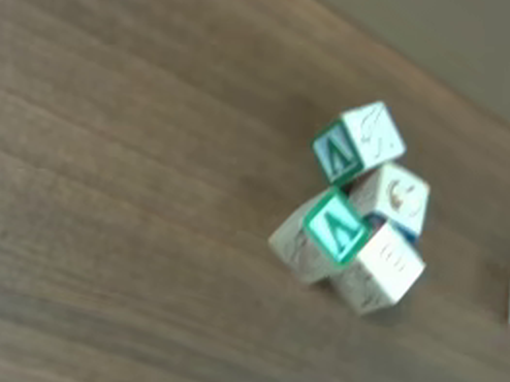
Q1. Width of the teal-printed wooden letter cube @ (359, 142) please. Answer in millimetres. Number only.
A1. 40

